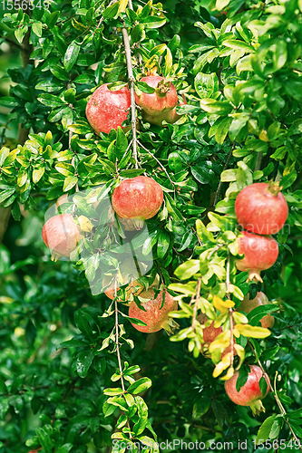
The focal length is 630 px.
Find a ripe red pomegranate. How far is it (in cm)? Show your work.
Position in the image: (261, 208)
Edges: (239, 192), (283, 225)
Span in the image = sqrt((283 - 239)^2 + (225 - 192)^2) = 55 px
True span ≈ 7.9 cm
Depth = focal length * true span / span in the image = 630 * 7.9 / 55 = 90.5 cm
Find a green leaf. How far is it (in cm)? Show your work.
Position in the image: (141, 415)
Edges: (138, 435), (141, 398)
Span in the image = sqrt((141 - 138)^2 + (435 - 398)^2) = 37 px
True span ≈ 6.1 cm
Depth = focal length * true span / span in the image = 630 * 6.1 / 37 = 103.9 cm
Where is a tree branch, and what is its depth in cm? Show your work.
Position in the image: (131, 91)
Edges: (123, 26), (136, 168)
Span in the image = sqrt((136 - 123)^2 + (168 - 26)^2) = 143 px
True span ≈ 24.3 cm
Depth = focal length * true span / span in the image = 630 * 24.3 / 143 = 107.1 cm
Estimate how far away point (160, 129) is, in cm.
116.5
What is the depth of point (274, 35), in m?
0.870
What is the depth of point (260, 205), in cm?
91.2
